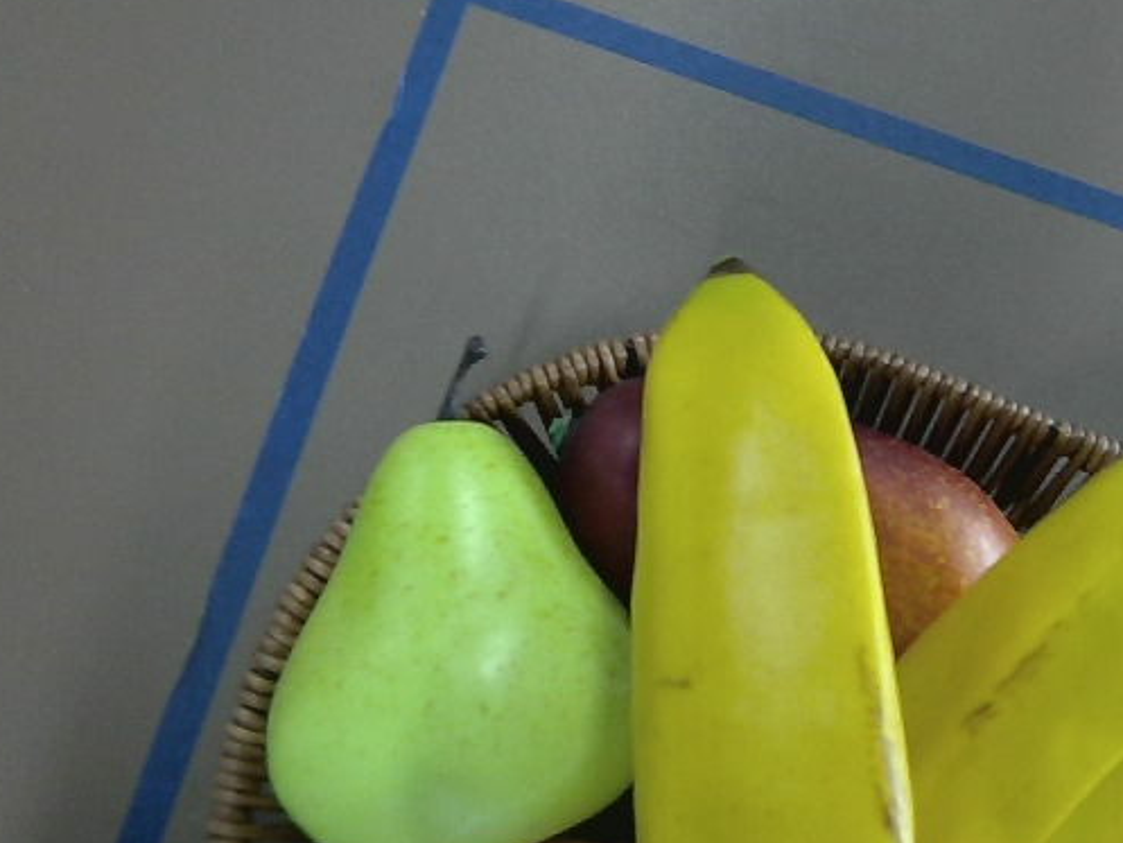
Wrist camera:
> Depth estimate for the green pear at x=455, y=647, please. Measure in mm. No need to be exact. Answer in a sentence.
That's 182 millimetres.
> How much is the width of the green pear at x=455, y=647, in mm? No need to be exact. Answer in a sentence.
It measures about 69 millimetres.
